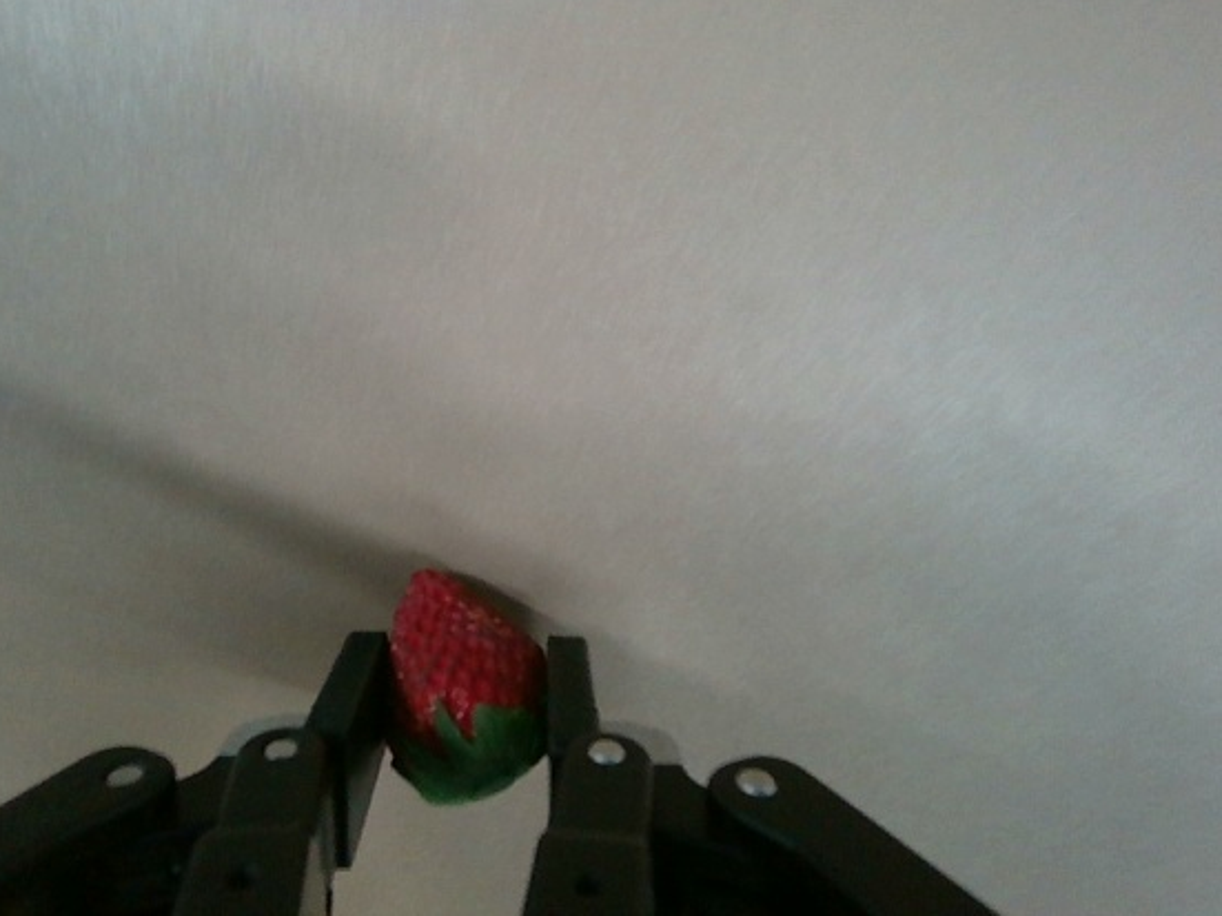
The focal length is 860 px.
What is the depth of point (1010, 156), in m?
0.151
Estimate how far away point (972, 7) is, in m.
0.147
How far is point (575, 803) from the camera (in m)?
0.104
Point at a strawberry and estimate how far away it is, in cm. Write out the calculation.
Pixel: (471, 673)
Edges: (467, 588), (467, 799)
Span in the image = 799 - 588 = 211 px
Actual span ≈ 3.5 cm
Distance = focal length * actual span / span in the image = 860 * 3.5 / 211 = 14.3 cm
